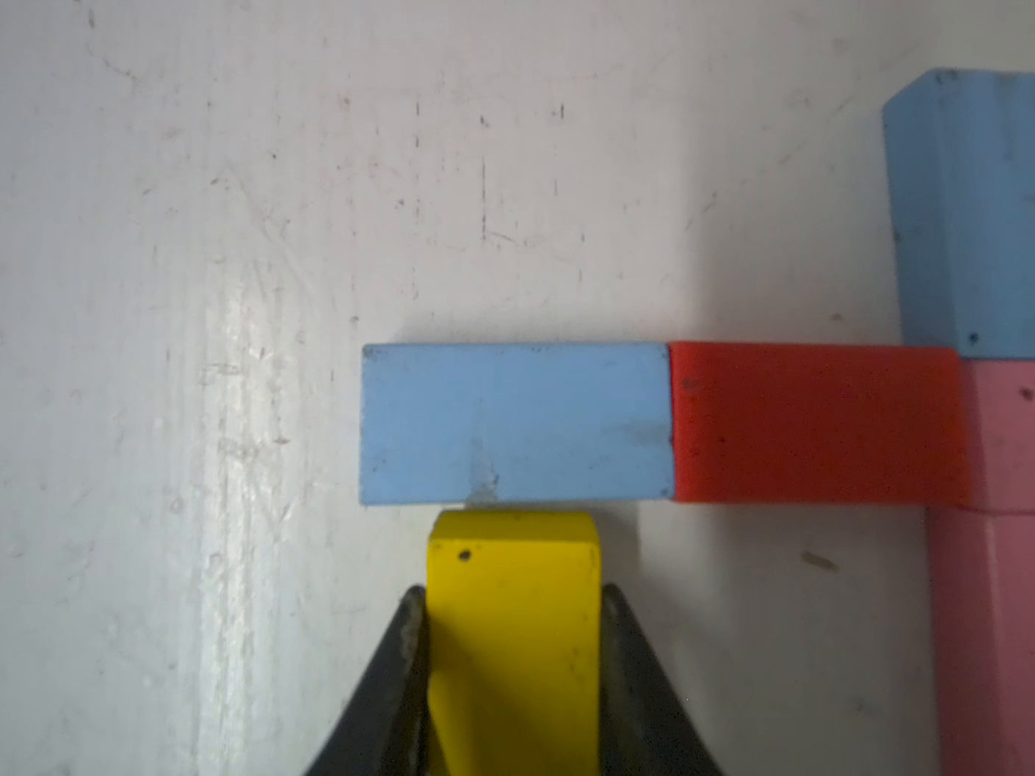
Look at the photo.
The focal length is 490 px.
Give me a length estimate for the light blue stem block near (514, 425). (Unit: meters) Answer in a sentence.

From one end to the other, the light blue stem block near (514, 425) is roughly 0.061 m.

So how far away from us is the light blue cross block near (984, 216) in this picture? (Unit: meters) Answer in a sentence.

The depth of the light blue cross block near (984, 216) is 0.106 m.

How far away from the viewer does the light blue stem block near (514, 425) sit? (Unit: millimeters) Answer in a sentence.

The light blue stem block near (514, 425) is at a depth of 97 mm.

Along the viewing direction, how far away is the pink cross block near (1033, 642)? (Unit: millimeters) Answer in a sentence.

From the viewpoint of this photo, the pink cross block near (1033, 642) is 97 mm away.

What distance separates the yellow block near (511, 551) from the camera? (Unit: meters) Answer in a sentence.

From where the picture was taken, the yellow block near (511, 551) is about 0.085 m away.

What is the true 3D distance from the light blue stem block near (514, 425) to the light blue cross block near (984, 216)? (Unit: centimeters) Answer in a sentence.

The light blue stem block near (514, 425) and the light blue cross block near (984, 216) are 10.9 cm apart.

